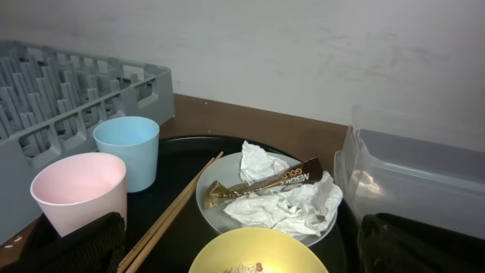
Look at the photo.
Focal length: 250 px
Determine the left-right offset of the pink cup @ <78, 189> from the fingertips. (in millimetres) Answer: left by 170 millimetres
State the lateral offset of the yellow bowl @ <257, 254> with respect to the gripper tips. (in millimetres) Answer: right by 17 millimetres
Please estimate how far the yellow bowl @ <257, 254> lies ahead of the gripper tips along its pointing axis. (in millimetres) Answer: ~98 millimetres
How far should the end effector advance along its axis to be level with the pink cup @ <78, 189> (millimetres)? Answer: ~135 millimetres
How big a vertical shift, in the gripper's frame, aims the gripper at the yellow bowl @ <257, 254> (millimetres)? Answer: down by 134 millimetres
